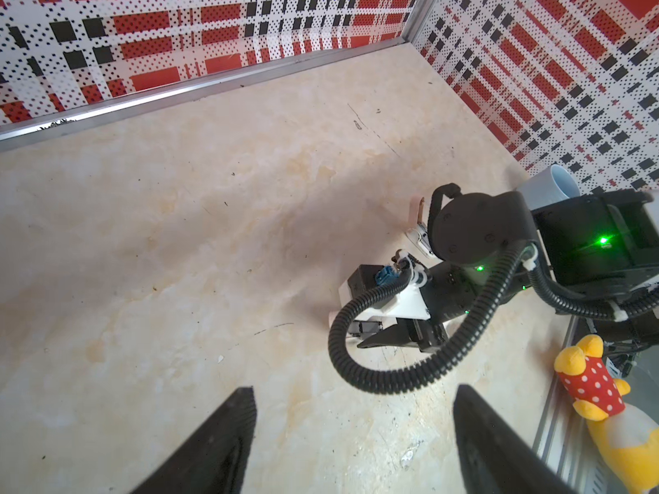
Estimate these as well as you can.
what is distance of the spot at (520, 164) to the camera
Roughly 75.6 cm.

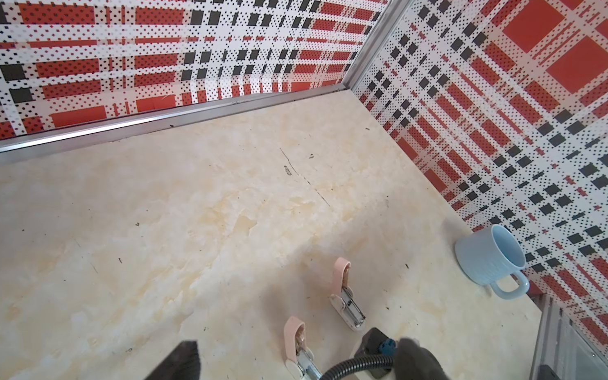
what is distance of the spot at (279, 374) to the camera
Roughly 33.6 cm.

